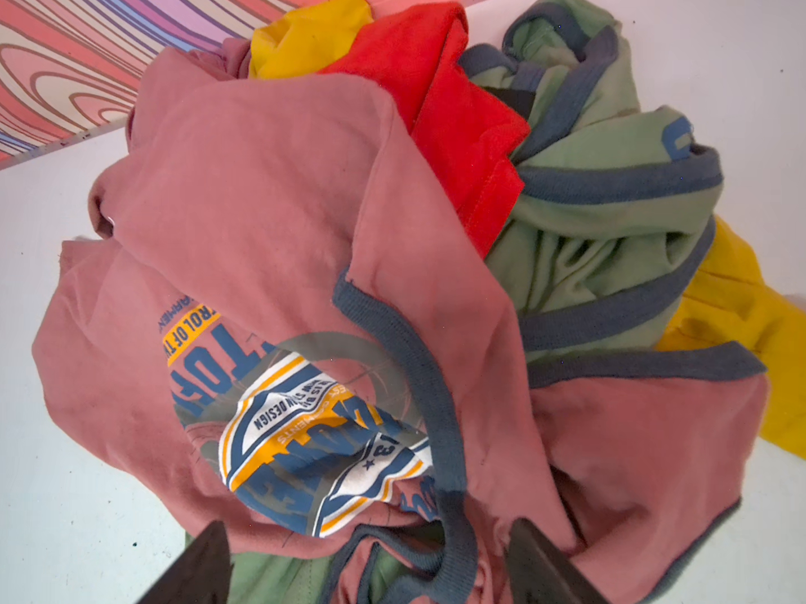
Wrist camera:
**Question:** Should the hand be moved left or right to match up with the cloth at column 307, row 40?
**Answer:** left

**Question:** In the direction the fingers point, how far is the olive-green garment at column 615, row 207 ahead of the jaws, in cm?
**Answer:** approximately 11.5 centimetres

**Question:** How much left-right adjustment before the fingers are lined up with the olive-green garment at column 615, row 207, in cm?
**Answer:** right: 11.8 centimetres

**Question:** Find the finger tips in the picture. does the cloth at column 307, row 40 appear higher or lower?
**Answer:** higher

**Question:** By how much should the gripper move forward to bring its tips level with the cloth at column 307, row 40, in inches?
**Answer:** approximately 12.2 inches

